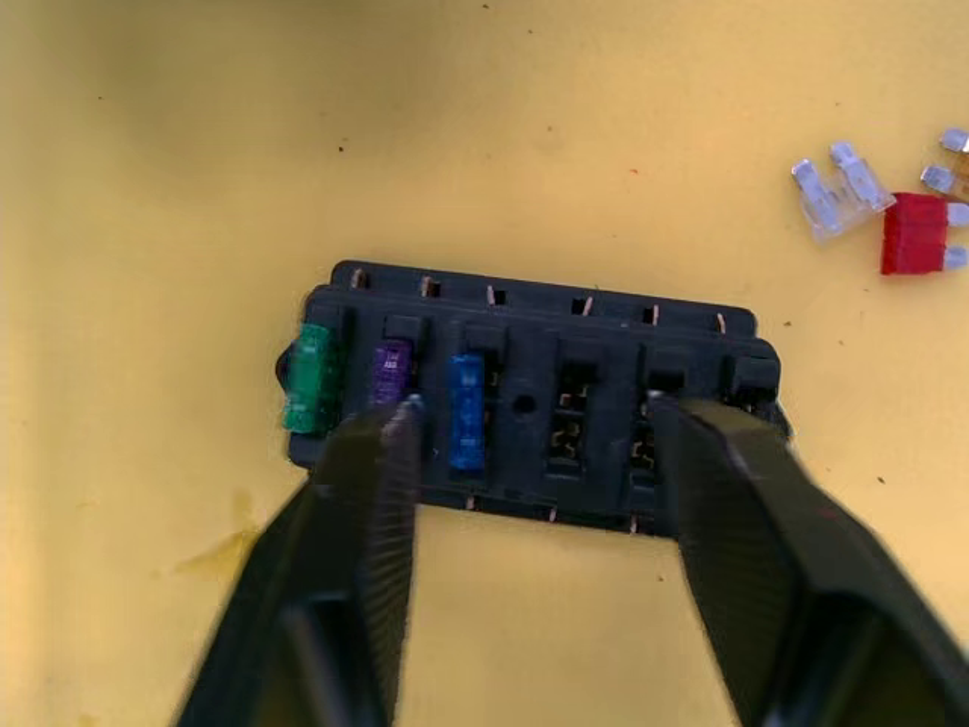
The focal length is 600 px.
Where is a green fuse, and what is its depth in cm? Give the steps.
Location: (311, 362)
Edge pixels: (305, 431), (317, 326)
Apparent size = √((317 − 305)² + (431 − 326)²) = 106 px
Physical size ≈ 2.1 cm
Depth = focal length × physical size / apparent size = 600 × 2.1 / 106 = 11.9 cm
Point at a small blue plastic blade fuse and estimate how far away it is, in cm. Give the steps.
Location: (859, 177)
Edge pixels: (832, 145), (883, 209)
Apparent size = √((883 − 832)² + (209 − 145)²) = 82 px
Physical size ≈ 2.0 cm
Depth = focal length × physical size / apparent size = 600 × 2.0 / 82 = 14.6 cm
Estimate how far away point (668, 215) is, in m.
0.147
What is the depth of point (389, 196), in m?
0.146
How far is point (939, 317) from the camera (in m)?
0.150
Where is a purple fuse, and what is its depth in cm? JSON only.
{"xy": [391, 356], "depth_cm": 11.8}
